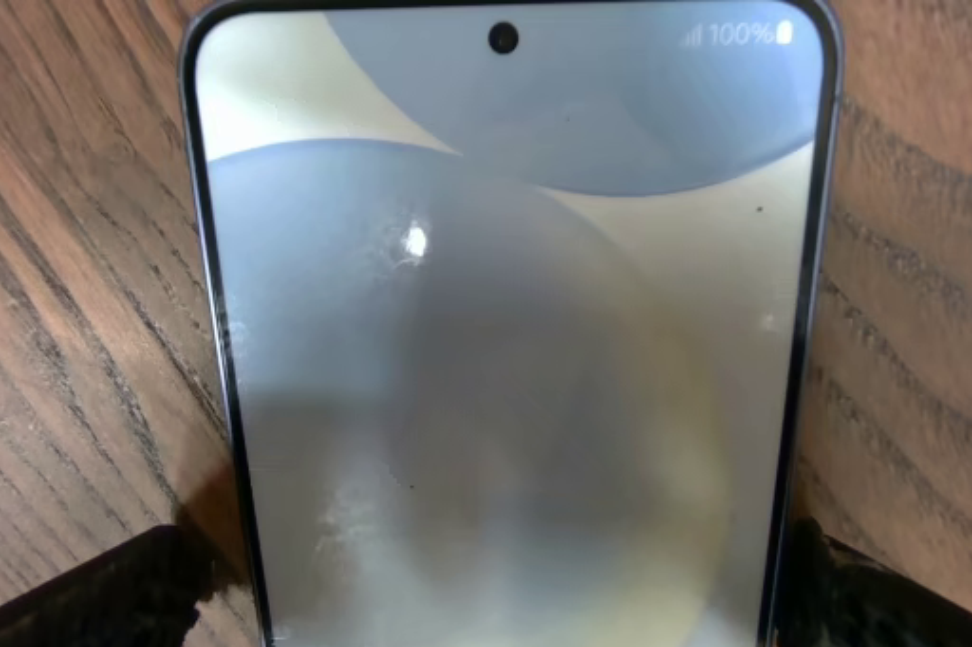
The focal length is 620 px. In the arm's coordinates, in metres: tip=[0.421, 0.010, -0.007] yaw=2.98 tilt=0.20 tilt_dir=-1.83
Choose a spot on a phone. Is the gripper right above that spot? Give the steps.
Phone: pixel (513, 181)
Where the gripper would land: (489, 560)
Error right in the picture ≈ 0.002 m
Error up in the picture ≈ 0.057 m
Picture right, in the arm's axes = (cos(yaw), sin(yaw)) = (cos(2.98), sin(2.98)) = (-0.987, 0.161)
Picture up, in the arm's axes = (-sin(yaw), cos(yaw)) = (-0.161, -0.987)
Move = error right · picture right + error up · picture up = 0.002 · (-0.987, 0.161) + 0.057 · (-0.161, -0.987) = (-0.011, -0.056) m
Target = tip + move = (0.421, 0.010) + (-0.011, -0.056) = (0.410, -0.046) m
Distance to move = √((-0.011)² + (-0.056)²) = 0.057 m
Lined up (within 0.02 m)? 0.057 ≥ 0.02, so no
